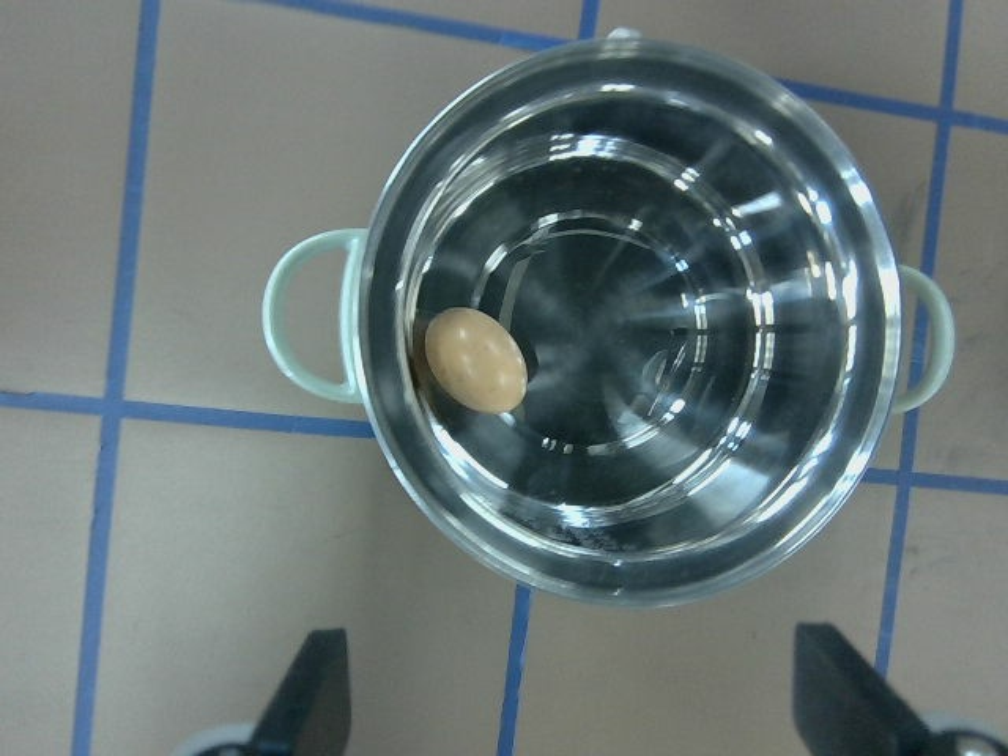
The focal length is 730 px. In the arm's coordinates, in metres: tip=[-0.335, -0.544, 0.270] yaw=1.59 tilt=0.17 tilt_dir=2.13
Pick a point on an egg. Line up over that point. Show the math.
Egg: pixel (474, 358)
Spot straight below the gripper: (484, 509)
Error right in the picture ≈ 0.000 m
Error up in the picture ≈ 0.065 m
Picture right, in the arm's axes = (cos(yaw), sin(yaw)) = (cos(1.59), sin(1.59)) = (-0.019, 1.000)
Picture up, in the arm's axes = (-sin(yaw), cos(yaw)) = (-1.000, -0.019)
Move = error right * picture right + error up * picture up = 0.000 * (-0.019, 1.000) + 0.065 * (-1.000, -0.019) = (-0.065, -0.001) m
Target = tip + move = (-0.335, -0.544) + (-0.065, -0.001) = (-0.400, -0.545) m
Distance to move = sqrt((-0.065)^2 + (-0.001)^2) = 0.065 m
Lined up to begin with (within 0.02 m)? 0.065 >= 0.02, so no
